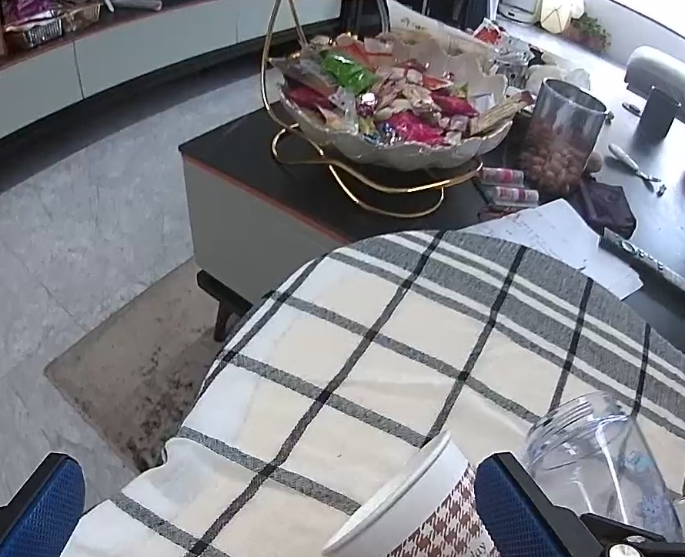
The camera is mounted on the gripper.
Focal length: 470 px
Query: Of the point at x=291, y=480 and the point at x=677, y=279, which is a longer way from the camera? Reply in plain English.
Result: The point at x=677, y=279 is further.
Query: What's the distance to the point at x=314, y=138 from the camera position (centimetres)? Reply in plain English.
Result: Close to 49.2 cm.
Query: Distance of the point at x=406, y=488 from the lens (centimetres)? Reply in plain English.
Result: Roughly 15.3 cm.
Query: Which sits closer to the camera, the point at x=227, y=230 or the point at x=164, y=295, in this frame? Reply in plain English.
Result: The point at x=227, y=230 is in front.
